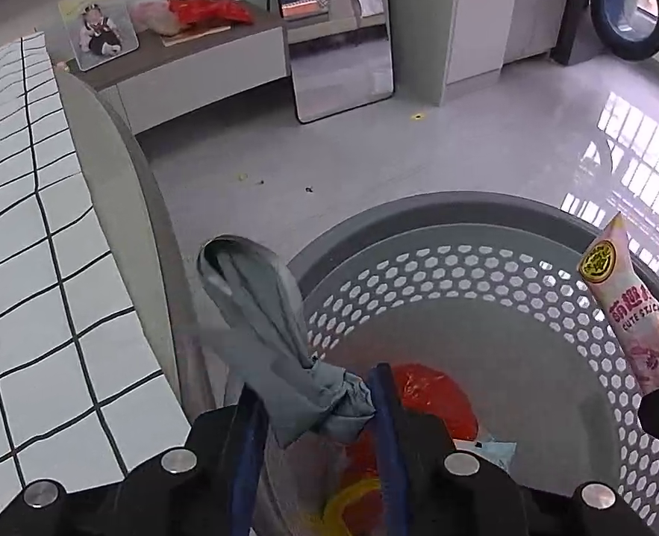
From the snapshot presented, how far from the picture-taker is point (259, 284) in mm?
118

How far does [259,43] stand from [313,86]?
0.282m

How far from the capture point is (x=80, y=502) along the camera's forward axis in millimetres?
67

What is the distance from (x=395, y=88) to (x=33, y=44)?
149.6 centimetres

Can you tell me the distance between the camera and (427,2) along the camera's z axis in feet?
4.519

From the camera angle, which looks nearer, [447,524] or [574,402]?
[447,524]

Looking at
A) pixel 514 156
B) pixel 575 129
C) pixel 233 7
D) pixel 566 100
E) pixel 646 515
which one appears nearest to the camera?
pixel 646 515

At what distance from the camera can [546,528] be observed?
6.5 cm

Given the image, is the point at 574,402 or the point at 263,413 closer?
the point at 263,413

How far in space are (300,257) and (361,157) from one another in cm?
123.5

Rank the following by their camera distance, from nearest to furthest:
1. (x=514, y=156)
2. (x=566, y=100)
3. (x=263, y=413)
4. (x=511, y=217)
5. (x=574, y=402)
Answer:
(x=263, y=413), (x=511, y=217), (x=574, y=402), (x=514, y=156), (x=566, y=100)

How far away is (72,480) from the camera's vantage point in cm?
14.2

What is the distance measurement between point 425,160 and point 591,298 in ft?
3.978

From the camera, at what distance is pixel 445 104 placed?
1.632 meters

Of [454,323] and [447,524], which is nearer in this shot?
[447,524]

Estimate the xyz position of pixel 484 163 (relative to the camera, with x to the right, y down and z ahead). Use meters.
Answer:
(0.511, -0.342, 1.415)

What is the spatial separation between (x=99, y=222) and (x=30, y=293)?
5.5 centimetres

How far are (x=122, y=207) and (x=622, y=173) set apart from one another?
171.3cm

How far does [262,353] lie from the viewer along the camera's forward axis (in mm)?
117

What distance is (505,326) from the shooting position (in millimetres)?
331

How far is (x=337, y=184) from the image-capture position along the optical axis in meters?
1.346

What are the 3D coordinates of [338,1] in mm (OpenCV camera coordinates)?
(34, -893, 1352)

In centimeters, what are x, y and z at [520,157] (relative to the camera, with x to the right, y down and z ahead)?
(65.8, -37.8, 144.3)
